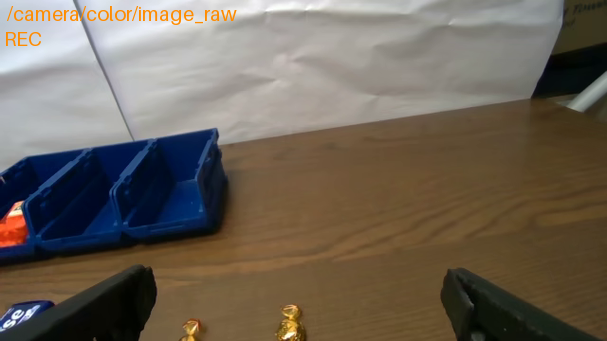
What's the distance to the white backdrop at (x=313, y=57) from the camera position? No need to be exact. About 54 centimeters.
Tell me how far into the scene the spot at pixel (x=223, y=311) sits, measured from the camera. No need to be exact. It's about 29 centimeters away.
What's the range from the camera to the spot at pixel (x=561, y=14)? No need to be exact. Roughly 54 centimeters from the viewpoint.
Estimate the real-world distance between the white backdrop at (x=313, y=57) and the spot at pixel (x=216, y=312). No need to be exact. roughly 43 centimeters
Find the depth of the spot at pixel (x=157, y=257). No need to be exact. Close to 36 centimeters.
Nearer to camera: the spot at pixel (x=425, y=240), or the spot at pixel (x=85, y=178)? The spot at pixel (x=425, y=240), it seems.
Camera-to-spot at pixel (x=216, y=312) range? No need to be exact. 29 centimeters or so.
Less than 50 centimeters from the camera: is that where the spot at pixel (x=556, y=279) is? yes
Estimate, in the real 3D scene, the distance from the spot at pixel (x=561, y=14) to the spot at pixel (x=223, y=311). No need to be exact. My estimate is 71 centimeters.
